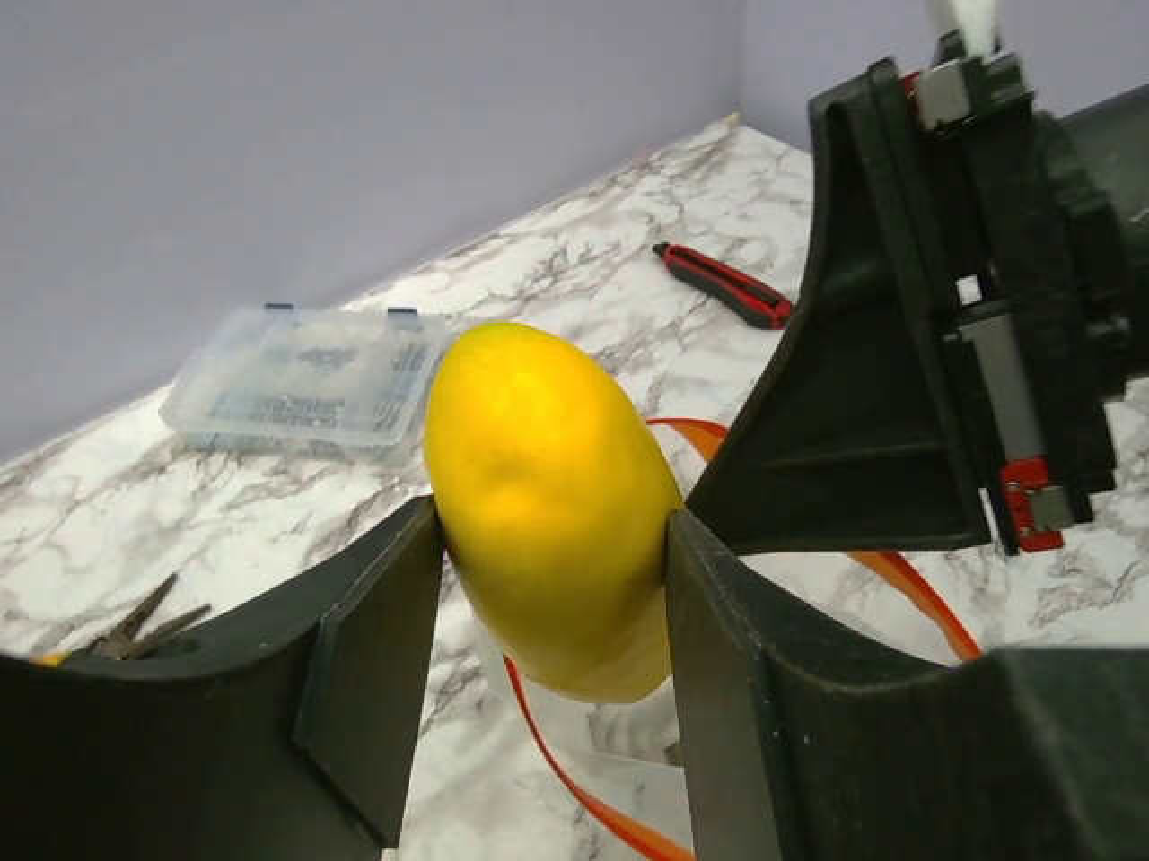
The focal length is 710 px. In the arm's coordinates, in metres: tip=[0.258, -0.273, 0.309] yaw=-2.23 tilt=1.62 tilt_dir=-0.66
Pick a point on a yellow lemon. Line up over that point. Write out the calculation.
Yellow lemon: pixel (548, 504)
Going straight down, the gripper lands at: (549, 527)
Error right in the image: about 0.002 m
Error up in the image: about -0.009 m, ignoring height (the point only appears above the landing spot because of the viewpoint)
Image right, in the arm's axes = (cos(yaw), sin(yaw)) = (cos(-2.23), sin(-2.23)) = (-0.612, -0.790)
Image up, in the arm's axes = (-sin(yaw), cos(yaw)) = (0.790, -0.612)
Move = error right * image right + error up * image up = 0.002 * (-0.612, -0.790) + (-0.009) * (0.790, -0.612) = (-0.008, 0.004) m
Target = tip + move = (0.258, -0.273) + (-0.008, 0.004) = (0.250, -0.269) m
Distance to move = sqrt((-0.008)^2 + 0.004^2) = 0.009 m
Lined up already (within 0.02 m)? 0.009 < 0.02, so yes
